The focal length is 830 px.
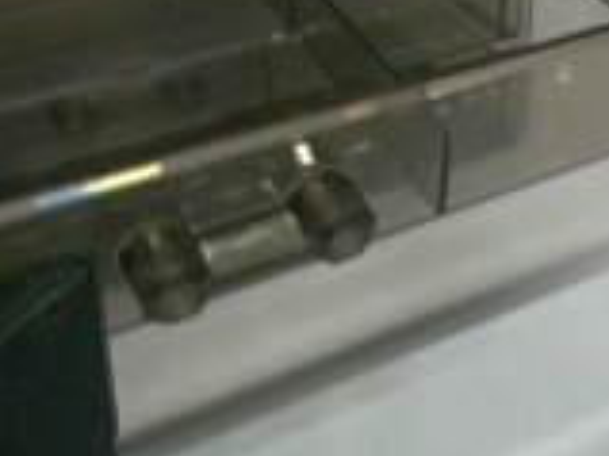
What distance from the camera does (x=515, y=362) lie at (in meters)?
0.20

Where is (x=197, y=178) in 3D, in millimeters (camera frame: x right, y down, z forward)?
(-14, -7, 118)

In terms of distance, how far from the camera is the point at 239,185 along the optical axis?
12.1cm

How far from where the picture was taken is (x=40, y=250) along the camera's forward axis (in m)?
0.12

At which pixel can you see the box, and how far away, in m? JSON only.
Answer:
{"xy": [262, 24], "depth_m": 0.183}

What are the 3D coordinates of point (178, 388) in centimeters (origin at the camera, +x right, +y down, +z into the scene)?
(-2.9, 3.9, 20.5)

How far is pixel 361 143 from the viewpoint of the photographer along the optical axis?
12.5cm

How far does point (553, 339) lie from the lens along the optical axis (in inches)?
7.97

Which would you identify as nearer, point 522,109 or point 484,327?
point 522,109

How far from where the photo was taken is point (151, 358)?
214 millimetres

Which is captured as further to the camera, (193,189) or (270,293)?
(270,293)

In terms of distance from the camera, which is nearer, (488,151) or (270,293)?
(488,151)

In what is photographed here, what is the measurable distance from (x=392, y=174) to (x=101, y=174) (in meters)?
0.04

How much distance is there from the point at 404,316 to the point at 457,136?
0.09 m

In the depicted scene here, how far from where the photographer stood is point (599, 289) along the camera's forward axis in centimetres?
21.3

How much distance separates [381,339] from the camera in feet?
0.69

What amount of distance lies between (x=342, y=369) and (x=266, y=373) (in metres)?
0.02
